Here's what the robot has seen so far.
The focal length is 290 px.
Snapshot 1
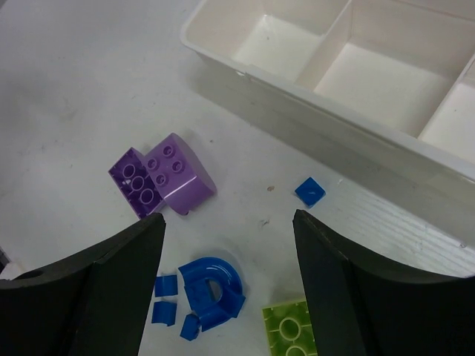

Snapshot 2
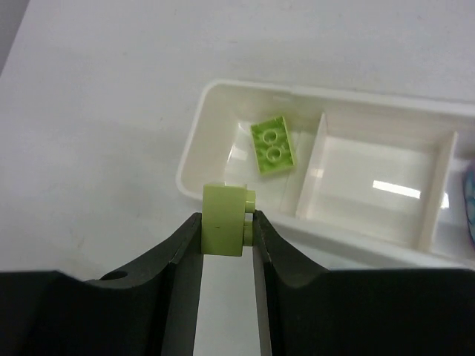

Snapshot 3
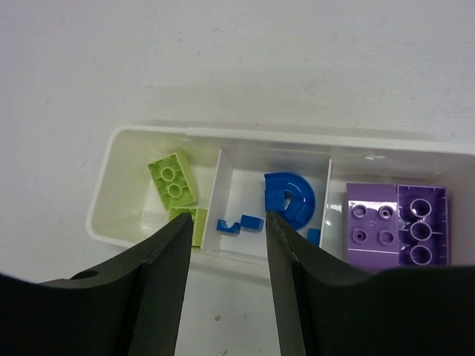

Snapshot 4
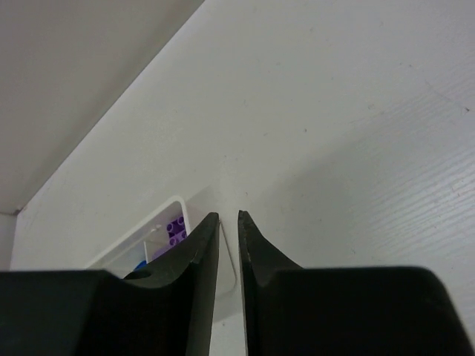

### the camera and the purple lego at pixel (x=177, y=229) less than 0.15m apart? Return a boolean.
false

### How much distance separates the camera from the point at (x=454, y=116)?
0.208m

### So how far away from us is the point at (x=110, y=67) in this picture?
0.551m

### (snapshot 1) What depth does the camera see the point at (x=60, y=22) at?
0.387m

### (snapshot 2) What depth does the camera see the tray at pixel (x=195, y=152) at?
0.243m

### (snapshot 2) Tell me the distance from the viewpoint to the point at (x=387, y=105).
0.187m

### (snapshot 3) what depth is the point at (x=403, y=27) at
0.264m

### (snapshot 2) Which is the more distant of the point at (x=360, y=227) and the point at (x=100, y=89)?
the point at (x=100, y=89)

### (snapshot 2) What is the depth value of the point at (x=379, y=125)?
0.214m

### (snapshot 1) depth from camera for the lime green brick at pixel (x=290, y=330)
0.181m

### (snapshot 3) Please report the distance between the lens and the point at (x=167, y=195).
0.271m

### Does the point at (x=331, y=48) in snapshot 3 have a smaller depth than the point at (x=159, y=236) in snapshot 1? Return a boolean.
false

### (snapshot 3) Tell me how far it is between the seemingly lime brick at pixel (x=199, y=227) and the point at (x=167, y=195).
0.049m

